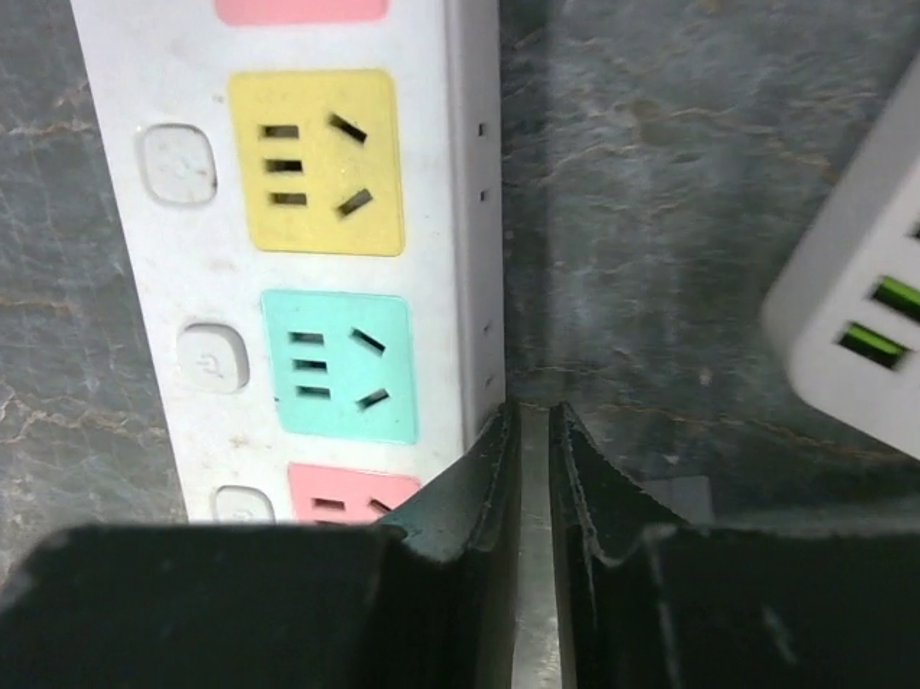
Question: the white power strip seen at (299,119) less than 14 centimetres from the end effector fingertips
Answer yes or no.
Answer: Yes.

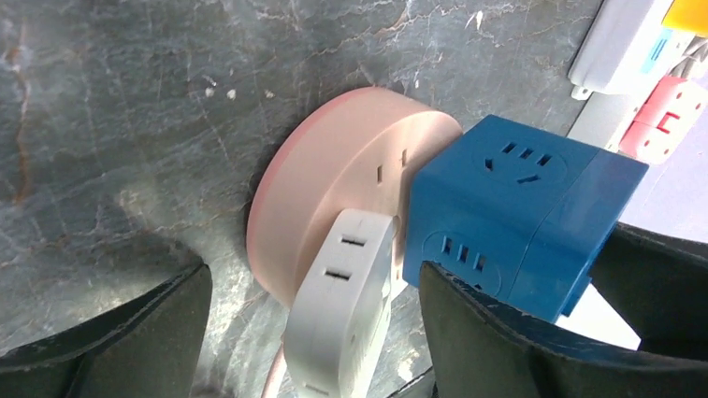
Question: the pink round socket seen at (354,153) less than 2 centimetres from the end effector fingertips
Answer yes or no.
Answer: No.

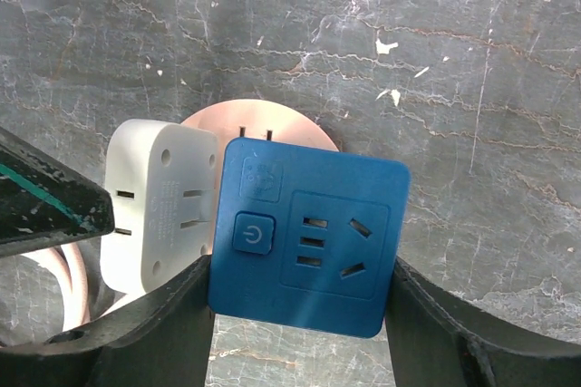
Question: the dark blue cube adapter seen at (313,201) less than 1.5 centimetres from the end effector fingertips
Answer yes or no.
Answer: No.

